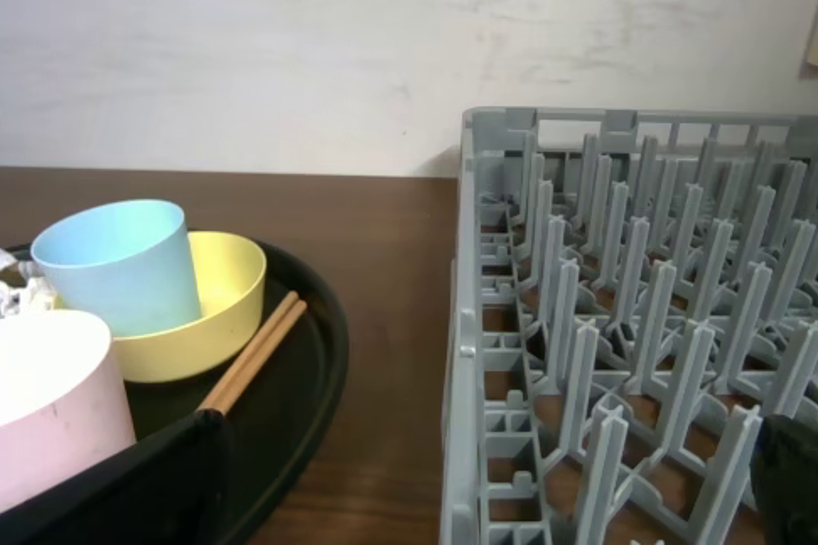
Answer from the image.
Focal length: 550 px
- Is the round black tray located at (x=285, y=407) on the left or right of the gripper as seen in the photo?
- Confirmed: left.
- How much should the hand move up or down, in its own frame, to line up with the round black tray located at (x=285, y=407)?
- It's 5.7 inches down in the gripper's frame.
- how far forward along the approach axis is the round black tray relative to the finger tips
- 6.7 inches.
